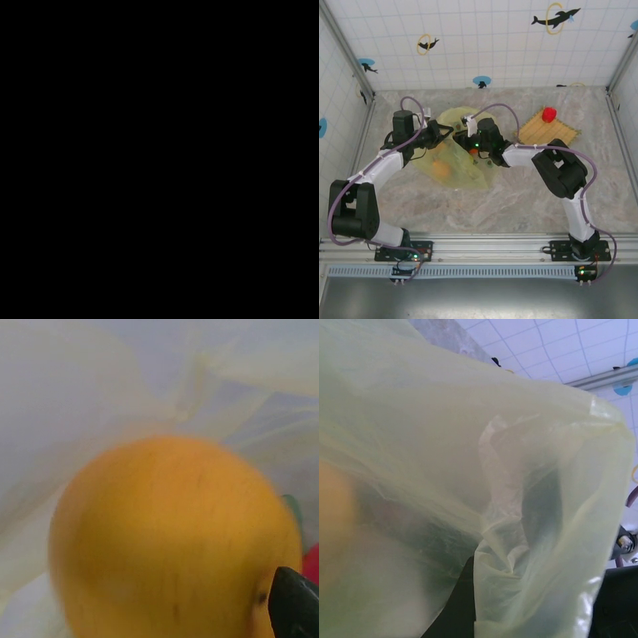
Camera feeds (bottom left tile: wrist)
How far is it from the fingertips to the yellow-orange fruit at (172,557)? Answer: About 0.8 in from the yellow-orange fruit at (172,557).
